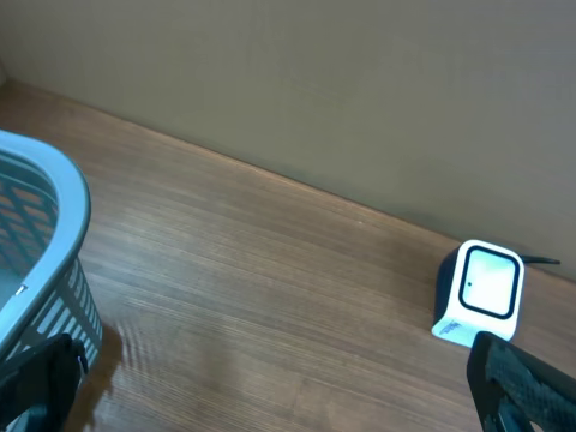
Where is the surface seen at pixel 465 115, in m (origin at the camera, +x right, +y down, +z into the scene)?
(0.210, -0.119, 0.468)

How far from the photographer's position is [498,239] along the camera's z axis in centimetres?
61.8

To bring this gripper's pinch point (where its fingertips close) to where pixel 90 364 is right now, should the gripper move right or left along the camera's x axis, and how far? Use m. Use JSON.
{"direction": "left", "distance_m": 0.208}

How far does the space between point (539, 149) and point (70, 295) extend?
0.521 m

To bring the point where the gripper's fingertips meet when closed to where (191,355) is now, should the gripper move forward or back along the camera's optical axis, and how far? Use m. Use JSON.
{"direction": "forward", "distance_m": 0.378}

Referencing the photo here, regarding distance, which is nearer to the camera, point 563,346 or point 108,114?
point 563,346

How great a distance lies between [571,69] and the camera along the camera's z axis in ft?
1.281

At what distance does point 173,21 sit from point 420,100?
32.2 cm

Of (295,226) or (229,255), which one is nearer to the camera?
(229,255)

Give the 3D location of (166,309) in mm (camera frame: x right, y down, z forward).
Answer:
(-158, 121, 499)

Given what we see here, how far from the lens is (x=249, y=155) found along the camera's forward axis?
64.3 centimetres

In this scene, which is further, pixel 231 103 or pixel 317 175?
pixel 317 175

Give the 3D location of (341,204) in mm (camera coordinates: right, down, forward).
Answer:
(86, -18, 632)

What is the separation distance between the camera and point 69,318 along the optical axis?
1.002 feet

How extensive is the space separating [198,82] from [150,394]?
41.4 centimetres

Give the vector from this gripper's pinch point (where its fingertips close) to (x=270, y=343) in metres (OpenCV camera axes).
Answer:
(-0.018, 0.129, 0.401)

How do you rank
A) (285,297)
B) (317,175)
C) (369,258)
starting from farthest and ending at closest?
(317,175)
(369,258)
(285,297)

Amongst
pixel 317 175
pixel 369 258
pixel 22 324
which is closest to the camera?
pixel 22 324

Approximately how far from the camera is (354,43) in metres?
0.439

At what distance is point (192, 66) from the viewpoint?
0.534 m

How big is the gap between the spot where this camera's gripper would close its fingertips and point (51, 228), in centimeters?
30.1

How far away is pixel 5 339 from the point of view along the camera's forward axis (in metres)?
0.197

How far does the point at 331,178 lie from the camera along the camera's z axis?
24.72 inches

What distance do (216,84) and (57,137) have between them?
291 millimetres

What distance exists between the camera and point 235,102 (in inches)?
22.14

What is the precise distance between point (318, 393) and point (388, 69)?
0.393m

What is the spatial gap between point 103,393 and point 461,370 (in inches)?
17.59
